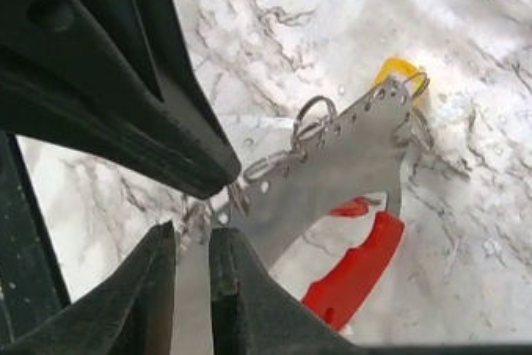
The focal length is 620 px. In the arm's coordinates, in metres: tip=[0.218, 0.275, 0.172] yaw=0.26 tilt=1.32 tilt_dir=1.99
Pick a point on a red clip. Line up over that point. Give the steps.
Red clip: pixel (338, 294)
Going straight down, the gripper lands at: (359, 306)
Gap right in the picture: about -0.005 m
Gap up in the picture: about 0.003 m
Picture right, in the arm's axes = (cos(yaw), sin(yaw)) = (cos(0.26), sin(0.26)) = (0.966, 0.257)
Picture up, in the arm's axes = (-sin(yaw), cos(yaw)) = (-0.257, 0.966)
Move = gap right * picture right + gap up * picture up = -0.005 * (0.966, 0.257) + 0.003 * (-0.257, 0.966) = (-0.006, 0.002) m
Target = tip + move = (0.218, 0.275) + (-0.006, 0.002) = (0.212, 0.277) m
Distance to move = sqrt((-0.006)^2 + 0.002^2) = 0.006 m
Lined up already (within 0.02 m)? 0.006 < 0.02, so yes
